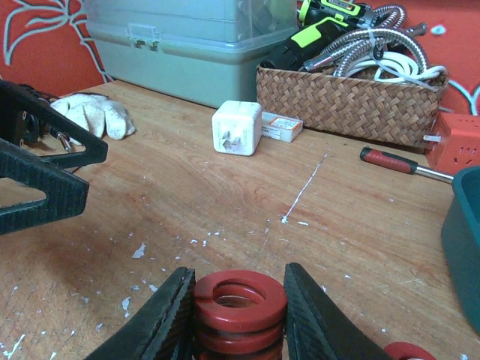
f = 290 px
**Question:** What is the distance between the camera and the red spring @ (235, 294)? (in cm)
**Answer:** ~9.7 cm

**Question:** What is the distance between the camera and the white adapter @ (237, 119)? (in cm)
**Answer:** ~37.0 cm

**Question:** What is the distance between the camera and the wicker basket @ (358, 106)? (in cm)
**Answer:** ~40.0 cm

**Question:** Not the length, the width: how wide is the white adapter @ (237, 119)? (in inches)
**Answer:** ~2.6 in

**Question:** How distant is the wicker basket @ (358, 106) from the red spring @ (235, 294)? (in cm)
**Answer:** ~37.2 cm

